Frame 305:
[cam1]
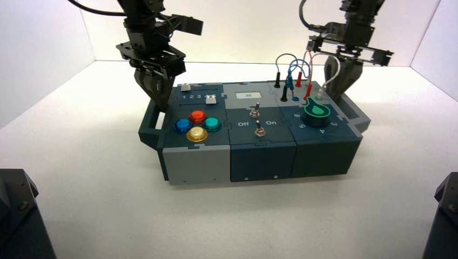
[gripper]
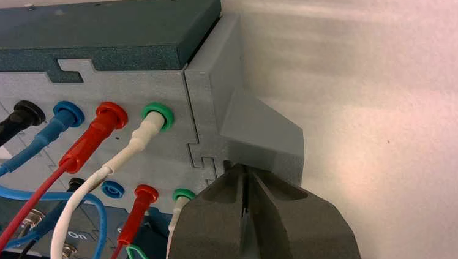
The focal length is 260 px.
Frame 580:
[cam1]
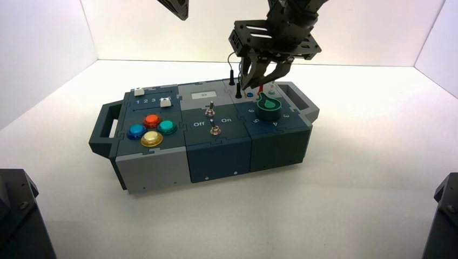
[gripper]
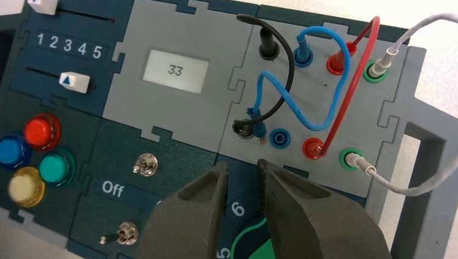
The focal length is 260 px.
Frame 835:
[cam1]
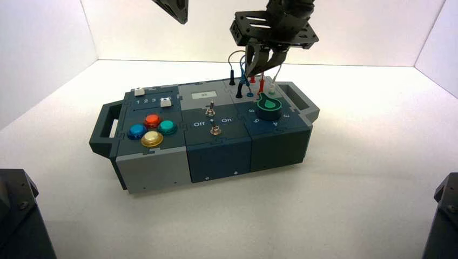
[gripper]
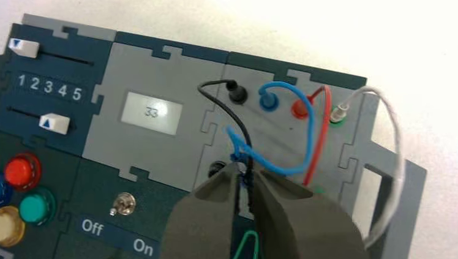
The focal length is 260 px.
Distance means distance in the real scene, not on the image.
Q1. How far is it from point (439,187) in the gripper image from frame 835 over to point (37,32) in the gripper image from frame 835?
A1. 40 centimetres.

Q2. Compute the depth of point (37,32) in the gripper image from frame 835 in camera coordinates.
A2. 23 centimetres.

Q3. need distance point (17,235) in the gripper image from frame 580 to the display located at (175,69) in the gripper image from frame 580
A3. 31 centimetres.

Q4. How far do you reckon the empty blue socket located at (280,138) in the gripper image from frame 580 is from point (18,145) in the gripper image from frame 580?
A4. 22 centimetres.

